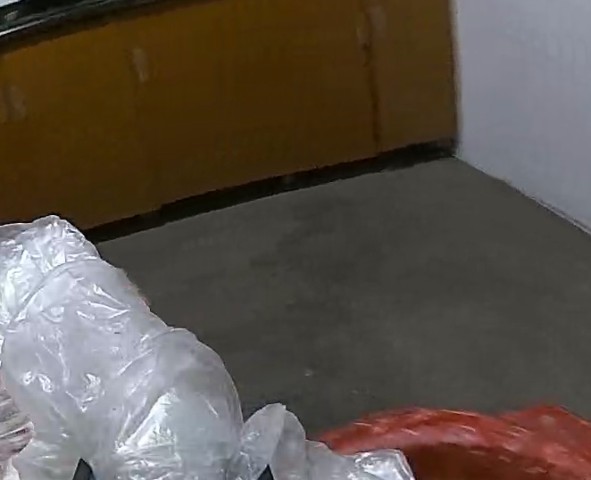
Would the spot at pixel column 158, row 235 be farther from the viewpoint than the spot at pixel column 262, row 334?
=> yes
How far does the spot at pixel column 431, row 99 lie from the point of view of this shot? Use a full sentence.
=> The spot at pixel column 431, row 99 sits 1.98 m from the camera.
Guess how far the spot at pixel column 247, row 301 is from the lens. Use a full sentence.
=> Along the camera's viewing axis, the spot at pixel column 247, row 301 is 1.39 m out.
